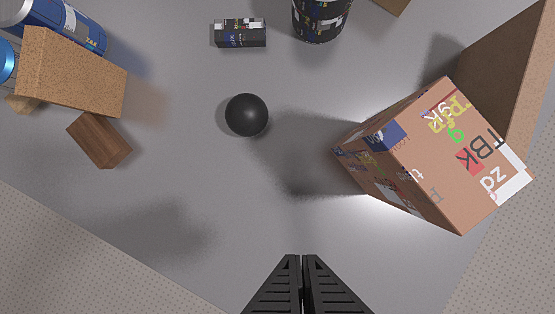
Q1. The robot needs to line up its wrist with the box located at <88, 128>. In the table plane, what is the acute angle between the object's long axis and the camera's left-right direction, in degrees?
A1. approx. 48°

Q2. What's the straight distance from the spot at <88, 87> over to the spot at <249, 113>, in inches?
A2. approx. 7.7 in

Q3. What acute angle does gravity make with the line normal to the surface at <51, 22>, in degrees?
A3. approx. 90°

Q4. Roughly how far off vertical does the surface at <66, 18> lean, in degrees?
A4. approx. 0°

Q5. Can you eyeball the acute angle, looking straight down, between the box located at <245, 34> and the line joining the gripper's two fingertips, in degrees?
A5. approx. 0°

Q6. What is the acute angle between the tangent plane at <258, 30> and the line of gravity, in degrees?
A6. approx. 90°

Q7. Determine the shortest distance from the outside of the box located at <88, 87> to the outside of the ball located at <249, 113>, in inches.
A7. approx. 6.3 in

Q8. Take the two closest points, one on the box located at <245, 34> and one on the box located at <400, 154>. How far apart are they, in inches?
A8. approx. 6.6 in

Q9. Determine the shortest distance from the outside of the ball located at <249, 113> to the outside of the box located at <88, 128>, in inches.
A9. approx. 5.8 in

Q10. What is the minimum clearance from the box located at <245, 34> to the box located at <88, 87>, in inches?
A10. approx. 5.4 in

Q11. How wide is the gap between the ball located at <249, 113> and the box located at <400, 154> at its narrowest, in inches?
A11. approx. 3.6 in

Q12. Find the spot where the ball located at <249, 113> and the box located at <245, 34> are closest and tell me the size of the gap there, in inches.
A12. approx. 2.9 in

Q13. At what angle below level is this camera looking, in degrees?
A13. approx. 87°

